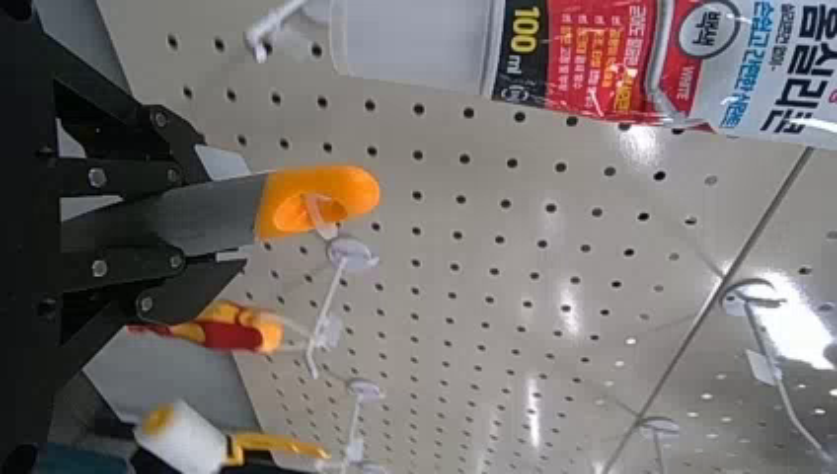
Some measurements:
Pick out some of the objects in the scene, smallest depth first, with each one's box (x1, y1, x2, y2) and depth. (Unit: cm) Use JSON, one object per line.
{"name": "white pegboard hook", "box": [721, 278, 835, 464], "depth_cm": 29.5}
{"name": "white paint roller", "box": [134, 401, 227, 474], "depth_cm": 36.0}
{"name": "white pegboard hook", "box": [640, 417, 681, 474], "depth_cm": 40.1}

